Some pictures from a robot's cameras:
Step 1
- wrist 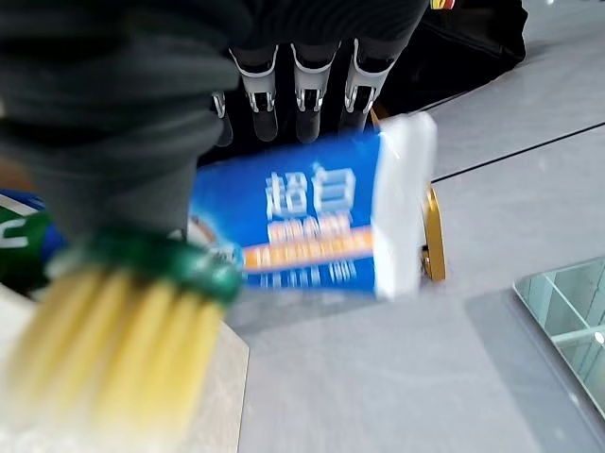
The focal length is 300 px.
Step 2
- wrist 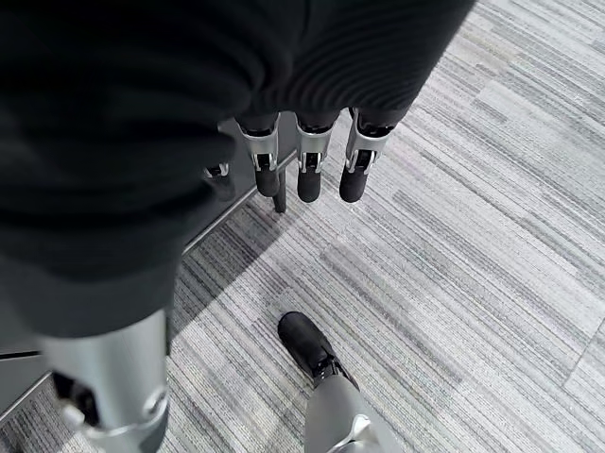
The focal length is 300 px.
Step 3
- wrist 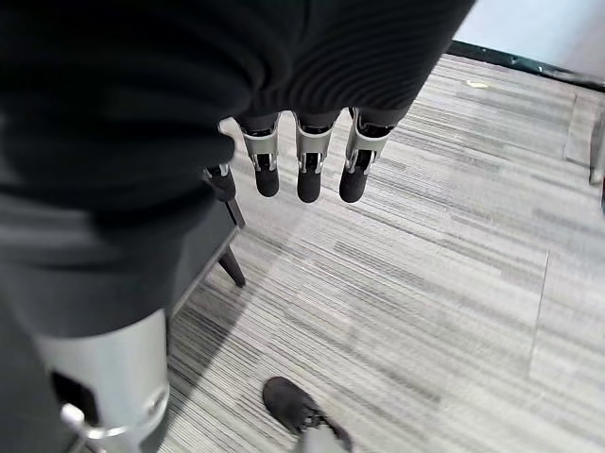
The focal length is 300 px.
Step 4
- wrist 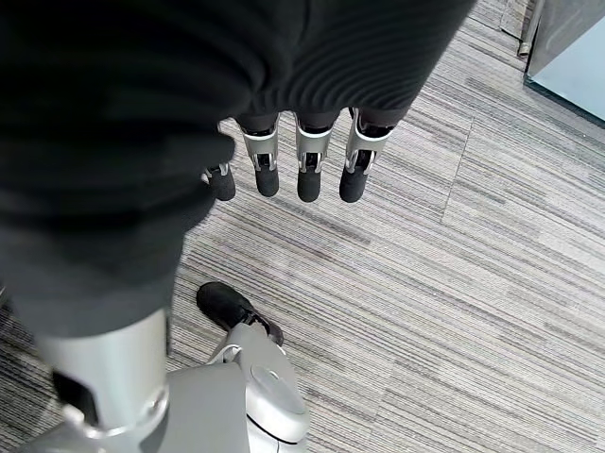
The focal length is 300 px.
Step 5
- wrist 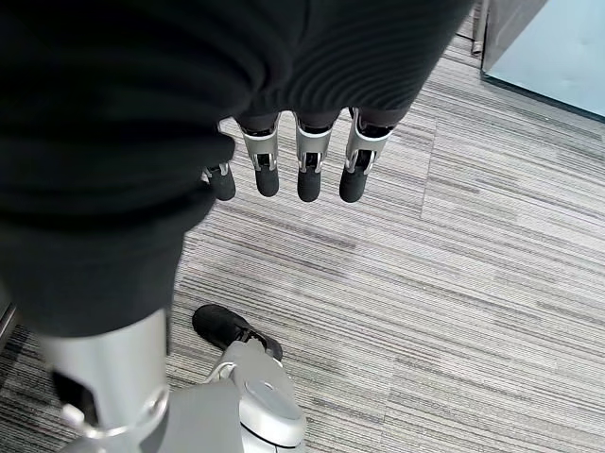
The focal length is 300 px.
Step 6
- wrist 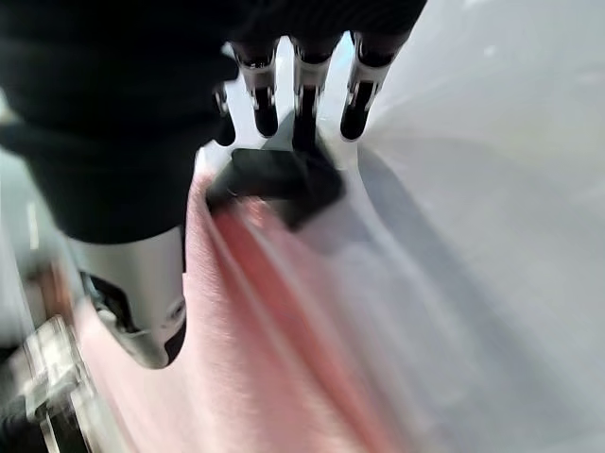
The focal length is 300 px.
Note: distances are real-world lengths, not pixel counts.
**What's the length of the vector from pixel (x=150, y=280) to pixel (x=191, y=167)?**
3.0 centimetres

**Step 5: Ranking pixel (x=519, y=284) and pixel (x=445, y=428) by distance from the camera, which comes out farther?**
pixel (x=519, y=284)

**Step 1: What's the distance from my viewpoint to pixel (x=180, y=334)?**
8.8 centimetres

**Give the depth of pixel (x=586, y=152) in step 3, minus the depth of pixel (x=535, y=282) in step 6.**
62.0 centimetres

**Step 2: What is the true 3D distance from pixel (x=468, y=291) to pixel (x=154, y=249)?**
61.5 centimetres

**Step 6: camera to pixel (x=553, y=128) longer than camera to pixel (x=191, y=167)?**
yes

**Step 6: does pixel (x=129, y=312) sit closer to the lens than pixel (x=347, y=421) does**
yes

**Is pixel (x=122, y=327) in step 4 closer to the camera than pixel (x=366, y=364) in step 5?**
yes

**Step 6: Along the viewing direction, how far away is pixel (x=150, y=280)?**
7.4 centimetres

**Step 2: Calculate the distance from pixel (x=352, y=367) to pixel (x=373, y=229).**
26.2 centimetres

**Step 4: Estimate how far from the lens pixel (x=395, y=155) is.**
65.3 centimetres

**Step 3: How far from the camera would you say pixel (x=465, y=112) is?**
87.3 centimetres

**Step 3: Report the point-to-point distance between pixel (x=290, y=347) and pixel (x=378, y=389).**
18.0 centimetres

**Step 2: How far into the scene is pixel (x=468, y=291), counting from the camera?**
55.2 centimetres

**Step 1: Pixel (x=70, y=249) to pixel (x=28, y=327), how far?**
2.7 centimetres

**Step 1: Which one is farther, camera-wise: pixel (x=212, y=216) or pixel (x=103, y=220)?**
pixel (x=212, y=216)

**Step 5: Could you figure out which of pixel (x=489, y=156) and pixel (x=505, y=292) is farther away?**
pixel (x=489, y=156)

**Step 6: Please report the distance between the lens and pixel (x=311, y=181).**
20.7 centimetres

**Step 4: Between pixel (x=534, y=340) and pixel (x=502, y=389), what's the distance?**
12.2 centimetres

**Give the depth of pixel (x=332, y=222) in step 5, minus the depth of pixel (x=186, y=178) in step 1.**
56.4 centimetres

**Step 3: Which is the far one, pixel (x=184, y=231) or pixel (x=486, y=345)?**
pixel (x=486, y=345)

